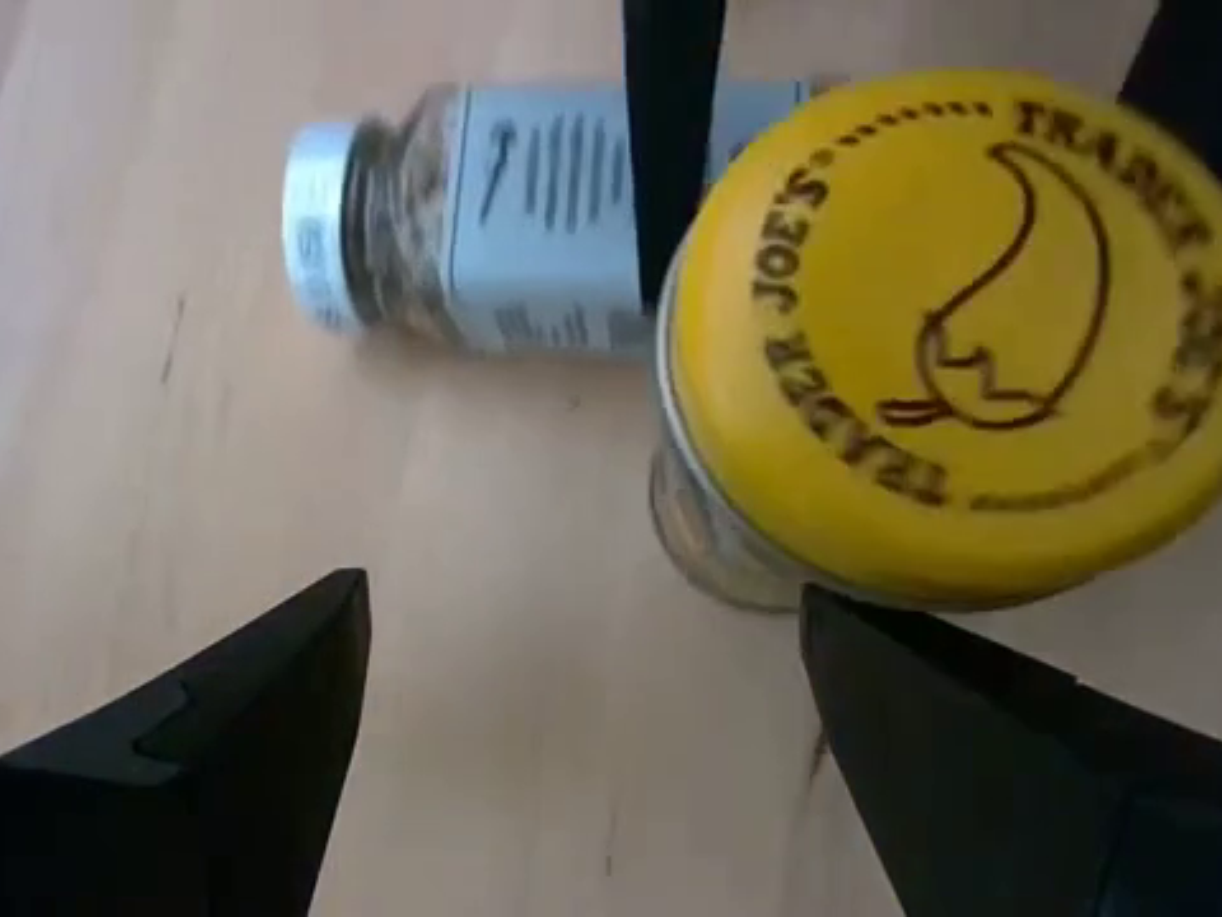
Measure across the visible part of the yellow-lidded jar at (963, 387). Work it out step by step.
True span ≈ 4.9 cm
Endpoints: (963, 72), (963, 607)
Apparent span = 607 − 72 = 535 px
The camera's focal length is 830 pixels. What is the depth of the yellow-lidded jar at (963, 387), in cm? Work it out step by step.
Distance = focal length × true span ÷ apparent span = 830 × 4.9 ÷ 535 = 7.6 cm
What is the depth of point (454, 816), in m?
0.18
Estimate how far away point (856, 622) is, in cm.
9.1
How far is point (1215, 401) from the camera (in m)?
0.07
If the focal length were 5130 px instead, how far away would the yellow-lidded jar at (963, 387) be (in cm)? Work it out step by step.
Distance = focal length × true span ÷ apparent span = 5130 × 4.9 ÷ 535 = 47.0 cm
